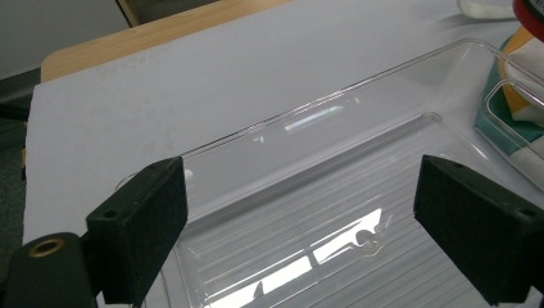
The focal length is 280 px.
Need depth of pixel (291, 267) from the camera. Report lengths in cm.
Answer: Roughly 19.2 cm.
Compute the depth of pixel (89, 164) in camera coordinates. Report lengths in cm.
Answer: The camera is 25.3 cm from pixel (89, 164).
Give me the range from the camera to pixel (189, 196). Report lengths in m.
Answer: It's 0.228 m away.
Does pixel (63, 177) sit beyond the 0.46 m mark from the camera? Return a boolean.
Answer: False
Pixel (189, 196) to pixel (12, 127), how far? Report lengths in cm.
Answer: About 143.0 cm.
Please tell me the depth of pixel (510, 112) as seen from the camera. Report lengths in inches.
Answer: 9.1 in from the camera.
